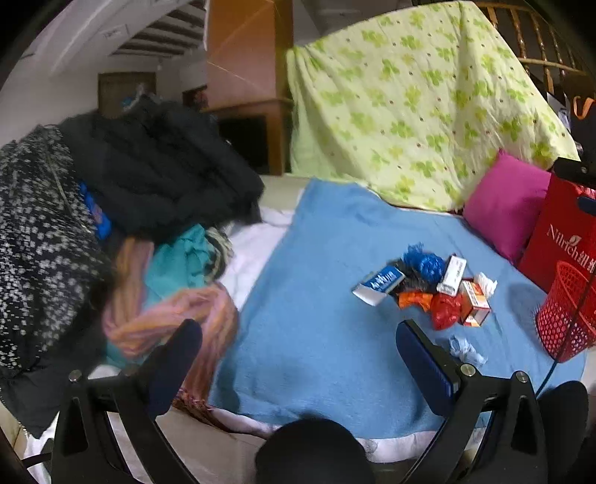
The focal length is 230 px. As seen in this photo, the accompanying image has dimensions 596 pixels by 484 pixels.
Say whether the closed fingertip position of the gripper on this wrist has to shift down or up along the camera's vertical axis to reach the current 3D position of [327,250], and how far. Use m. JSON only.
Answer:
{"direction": "up", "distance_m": 0.047}

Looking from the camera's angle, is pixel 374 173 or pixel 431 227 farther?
pixel 374 173

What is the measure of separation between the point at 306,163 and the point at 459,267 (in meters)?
0.987

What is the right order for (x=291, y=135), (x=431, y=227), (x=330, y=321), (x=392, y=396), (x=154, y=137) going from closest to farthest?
(x=392, y=396) < (x=330, y=321) < (x=154, y=137) < (x=431, y=227) < (x=291, y=135)

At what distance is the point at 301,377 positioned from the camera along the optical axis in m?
0.318

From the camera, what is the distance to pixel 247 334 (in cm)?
38.3

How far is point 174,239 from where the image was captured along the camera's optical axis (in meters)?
0.504

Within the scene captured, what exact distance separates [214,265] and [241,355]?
0.249 meters

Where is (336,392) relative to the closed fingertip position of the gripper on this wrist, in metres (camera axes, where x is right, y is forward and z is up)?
(0.060, 0.165, -0.173)

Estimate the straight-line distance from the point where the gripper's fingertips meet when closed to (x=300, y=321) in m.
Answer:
0.290

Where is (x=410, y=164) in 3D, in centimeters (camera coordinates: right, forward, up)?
(57.7, 99.3, 46.1)

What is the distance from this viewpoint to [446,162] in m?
0.941

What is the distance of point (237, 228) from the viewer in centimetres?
73.8

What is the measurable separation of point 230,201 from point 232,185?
1.76 inches

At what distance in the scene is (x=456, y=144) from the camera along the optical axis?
0.868 m

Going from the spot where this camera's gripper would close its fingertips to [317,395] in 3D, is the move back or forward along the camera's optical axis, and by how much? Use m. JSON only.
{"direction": "forward", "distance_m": 0.165}

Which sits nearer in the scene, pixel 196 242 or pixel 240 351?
pixel 240 351

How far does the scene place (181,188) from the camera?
0.553m

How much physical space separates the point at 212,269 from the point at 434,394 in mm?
518

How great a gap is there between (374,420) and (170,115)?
877 mm

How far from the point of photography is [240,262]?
1.905 ft

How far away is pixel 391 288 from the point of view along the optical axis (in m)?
0.424

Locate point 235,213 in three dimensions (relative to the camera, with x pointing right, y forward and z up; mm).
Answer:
(-191, 693, 129)

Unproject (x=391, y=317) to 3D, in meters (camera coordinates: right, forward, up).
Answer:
(0.181, 0.399, -0.119)

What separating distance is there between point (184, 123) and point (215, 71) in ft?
2.203

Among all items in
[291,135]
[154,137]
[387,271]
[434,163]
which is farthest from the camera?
[291,135]

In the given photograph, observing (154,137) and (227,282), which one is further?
(154,137)
